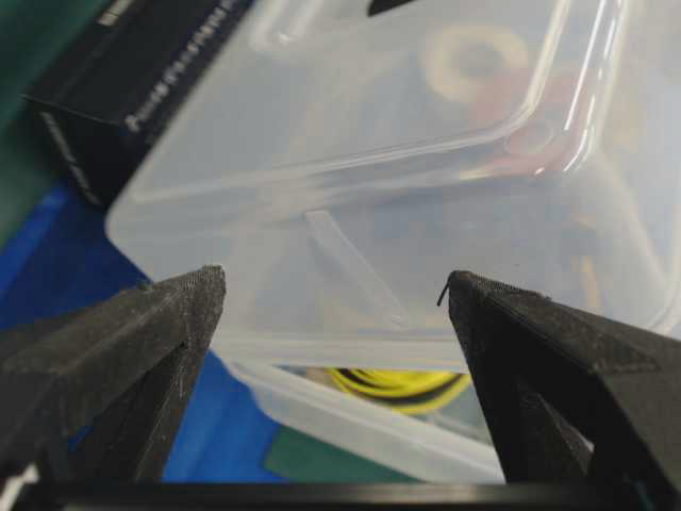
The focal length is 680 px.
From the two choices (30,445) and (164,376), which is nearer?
(30,445)

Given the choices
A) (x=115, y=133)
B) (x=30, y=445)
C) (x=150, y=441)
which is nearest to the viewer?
(x=30, y=445)

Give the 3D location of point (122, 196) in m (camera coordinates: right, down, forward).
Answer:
(-0.102, -0.027, 0.335)

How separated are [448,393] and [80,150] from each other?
213mm

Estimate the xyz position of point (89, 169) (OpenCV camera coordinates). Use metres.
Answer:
(-0.114, -0.039, 0.324)

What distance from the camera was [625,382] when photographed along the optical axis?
90 mm

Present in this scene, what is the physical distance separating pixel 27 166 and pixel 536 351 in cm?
30.2

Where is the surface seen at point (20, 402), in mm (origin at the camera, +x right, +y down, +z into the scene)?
(-41, 20, 89)

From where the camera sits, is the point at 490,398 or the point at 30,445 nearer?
the point at 30,445

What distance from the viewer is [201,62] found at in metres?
0.35

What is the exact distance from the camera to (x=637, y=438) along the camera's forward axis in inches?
3.41

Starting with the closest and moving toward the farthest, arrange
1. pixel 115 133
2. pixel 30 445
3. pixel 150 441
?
pixel 30 445
pixel 150 441
pixel 115 133

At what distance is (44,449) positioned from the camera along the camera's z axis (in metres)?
0.09

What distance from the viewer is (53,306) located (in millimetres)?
336

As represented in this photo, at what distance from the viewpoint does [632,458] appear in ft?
0.28

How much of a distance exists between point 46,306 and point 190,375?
22.0cm

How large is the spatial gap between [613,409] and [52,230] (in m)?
0.32

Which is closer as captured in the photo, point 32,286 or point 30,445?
point 30,445

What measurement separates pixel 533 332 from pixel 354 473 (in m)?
0.24

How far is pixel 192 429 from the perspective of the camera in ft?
1.13

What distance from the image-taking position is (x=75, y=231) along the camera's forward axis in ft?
1.16

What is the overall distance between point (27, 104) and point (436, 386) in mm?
231

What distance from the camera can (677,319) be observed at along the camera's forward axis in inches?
11.30
